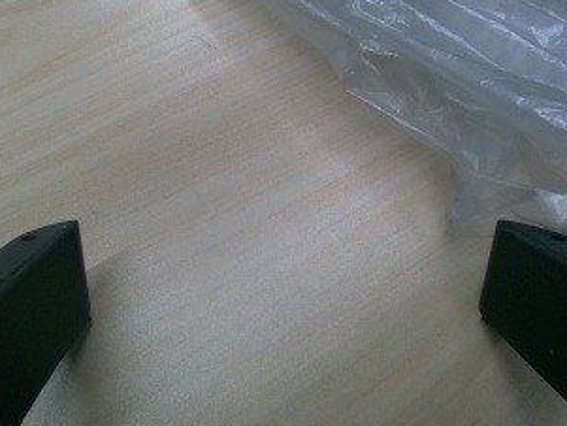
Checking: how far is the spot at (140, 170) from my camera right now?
12.0 centimeters
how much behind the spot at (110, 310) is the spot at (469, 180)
2.4 centimeters
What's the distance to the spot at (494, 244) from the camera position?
9.1 centimeters
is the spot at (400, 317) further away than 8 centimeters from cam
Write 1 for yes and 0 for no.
1
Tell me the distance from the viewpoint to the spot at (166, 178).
12.0 centimeters
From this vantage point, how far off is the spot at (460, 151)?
13.0 centimeters
